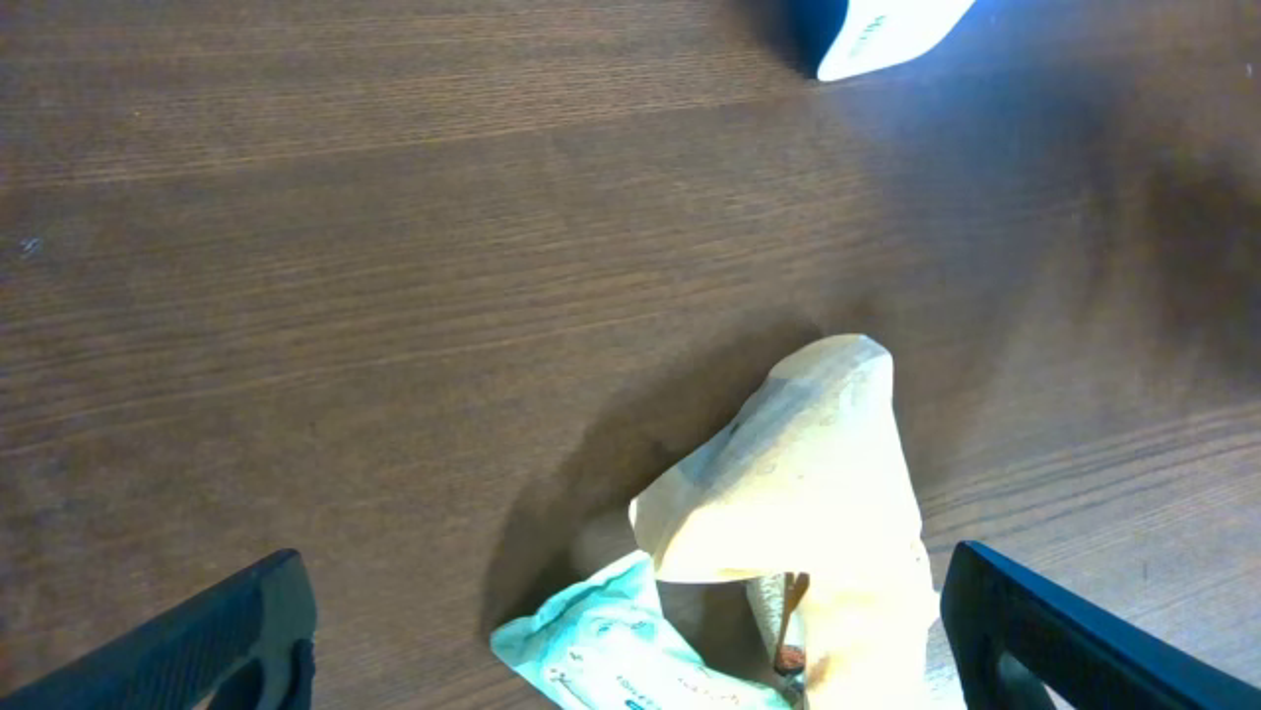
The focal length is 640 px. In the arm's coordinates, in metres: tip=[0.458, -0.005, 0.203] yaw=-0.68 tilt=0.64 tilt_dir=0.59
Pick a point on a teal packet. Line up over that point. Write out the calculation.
Teal packet: pixel (597, 649)
Spot straight below the gripper: (529, 494)
Offset right in the picture ≈ 0.027 m
Offset up in the picture ≈ -0.060 m
Picture right, in the arm's axes = (cos(yaw), sin(yaw)) = (cos(-0.68), sin(-0.68)) = (0.778, -0.629)
Picture up, in the arm's axes = (-sin(yaw), cos(yaw)) = (0.629, 0.778)
Move = offset right × picture right + offset up × picture up = 0.027 × (0.778, -0.629) + (-0.060) × (0.629, 0.778) = (-0.017, -0.064) m
Target = tip + move = (0.458, -0.005) + (-0.017, -0.064) = (0.441, -0.069) m
Length of the move = √((-0.017)² + (-0.064)²) = 0.066 m
Lined up before the move (within 0.02 m)? 0.066 ≥ 0.02, so no
